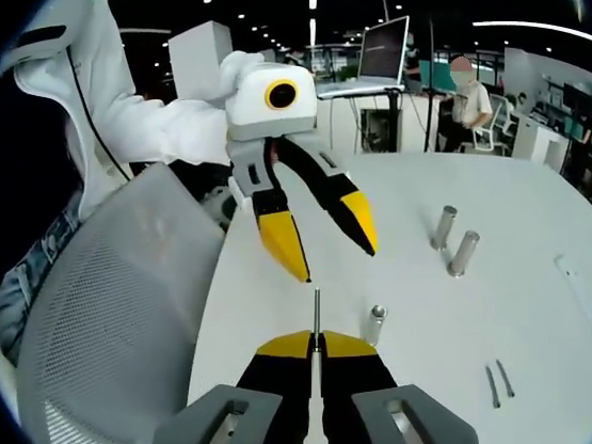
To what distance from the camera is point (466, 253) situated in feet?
0.683

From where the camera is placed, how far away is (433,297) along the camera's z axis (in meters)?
0.218

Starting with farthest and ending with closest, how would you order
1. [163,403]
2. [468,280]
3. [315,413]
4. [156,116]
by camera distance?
[156,116], [468,280], [163,403], [315,413]

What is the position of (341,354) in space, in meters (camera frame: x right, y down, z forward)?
(0.019, 0.055, 0.082)

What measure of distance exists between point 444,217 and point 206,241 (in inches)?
13.48

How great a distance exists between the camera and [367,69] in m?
0.680

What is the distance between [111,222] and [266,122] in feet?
0.713

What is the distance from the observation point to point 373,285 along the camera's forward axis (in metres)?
0.248

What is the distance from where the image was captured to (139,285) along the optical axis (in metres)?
0.222

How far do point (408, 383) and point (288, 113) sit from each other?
26.1 cm

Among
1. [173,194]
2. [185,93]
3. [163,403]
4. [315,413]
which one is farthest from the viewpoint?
[185,93]

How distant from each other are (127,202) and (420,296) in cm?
37.9

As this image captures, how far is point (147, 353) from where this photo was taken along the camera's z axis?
0.620 ft

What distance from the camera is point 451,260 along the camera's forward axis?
252mm

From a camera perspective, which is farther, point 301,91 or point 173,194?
point 173,194

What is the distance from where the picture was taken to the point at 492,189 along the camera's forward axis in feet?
1.221

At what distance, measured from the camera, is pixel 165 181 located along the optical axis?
29.3cm

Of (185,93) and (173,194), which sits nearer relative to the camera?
(173,194)

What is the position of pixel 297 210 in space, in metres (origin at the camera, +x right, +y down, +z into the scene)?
(0.002, -0.019, 0.390)

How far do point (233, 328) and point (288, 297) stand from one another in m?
0.074

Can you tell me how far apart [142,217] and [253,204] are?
0.198 meters

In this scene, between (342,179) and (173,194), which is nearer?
(342,179)

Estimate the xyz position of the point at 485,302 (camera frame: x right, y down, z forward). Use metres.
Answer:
(0.230, 0.095, 0.190)
